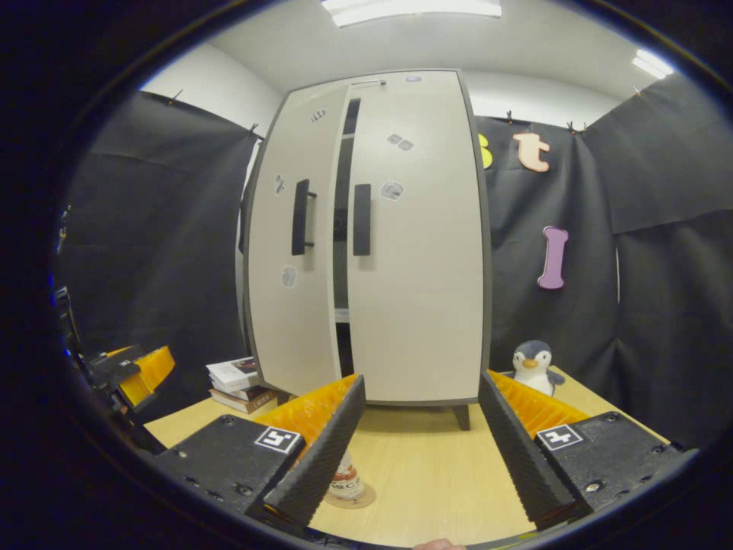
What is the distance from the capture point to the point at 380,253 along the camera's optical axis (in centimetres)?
44.2

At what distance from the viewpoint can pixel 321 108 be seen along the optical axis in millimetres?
459

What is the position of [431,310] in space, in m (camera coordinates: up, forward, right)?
(-0.073, 0.425, 0.116)

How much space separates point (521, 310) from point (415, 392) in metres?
0.725

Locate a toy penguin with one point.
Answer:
(534,366)

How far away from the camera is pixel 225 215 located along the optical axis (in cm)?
111.1

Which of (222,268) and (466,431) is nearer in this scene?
(466,431)

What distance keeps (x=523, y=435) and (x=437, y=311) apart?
0.367 m

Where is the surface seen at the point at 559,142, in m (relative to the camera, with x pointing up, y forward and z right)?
(0.818, 0.789, 0.944)

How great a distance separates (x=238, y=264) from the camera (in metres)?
1.193

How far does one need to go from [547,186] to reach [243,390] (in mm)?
1480

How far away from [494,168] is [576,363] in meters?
1.142

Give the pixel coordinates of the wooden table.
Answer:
(422, 473)

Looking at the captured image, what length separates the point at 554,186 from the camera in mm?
819

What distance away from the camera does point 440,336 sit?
420mm

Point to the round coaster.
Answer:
[355,501]

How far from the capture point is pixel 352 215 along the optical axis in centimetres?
44.0

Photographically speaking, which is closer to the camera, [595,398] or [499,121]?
[595,398]

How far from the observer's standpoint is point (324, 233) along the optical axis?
0.416 metres

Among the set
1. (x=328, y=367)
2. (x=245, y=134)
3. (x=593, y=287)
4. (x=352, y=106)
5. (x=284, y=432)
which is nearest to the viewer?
(x=284, y=432)
